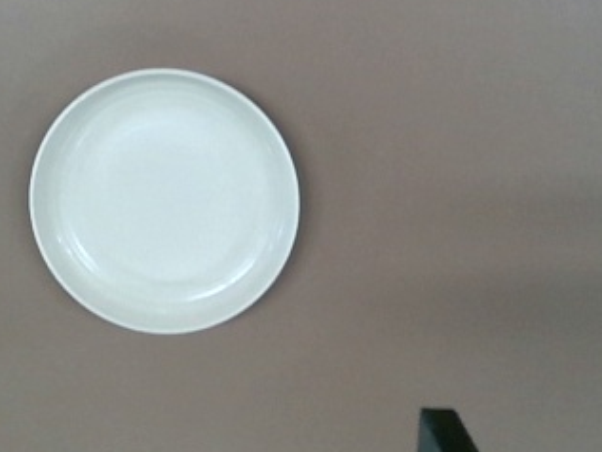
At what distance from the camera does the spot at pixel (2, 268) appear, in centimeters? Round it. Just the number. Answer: 57
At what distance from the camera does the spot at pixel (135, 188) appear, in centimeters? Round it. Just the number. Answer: 55
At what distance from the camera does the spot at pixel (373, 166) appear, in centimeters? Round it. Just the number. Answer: 56
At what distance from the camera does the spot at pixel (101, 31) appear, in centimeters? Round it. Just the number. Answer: 52
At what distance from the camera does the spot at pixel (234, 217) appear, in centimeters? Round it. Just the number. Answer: 56
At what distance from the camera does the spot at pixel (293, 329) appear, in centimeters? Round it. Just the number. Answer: 59
